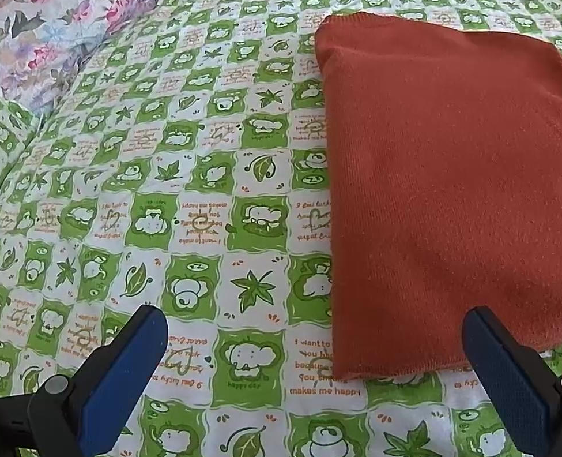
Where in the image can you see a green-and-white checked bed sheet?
<184, 176>

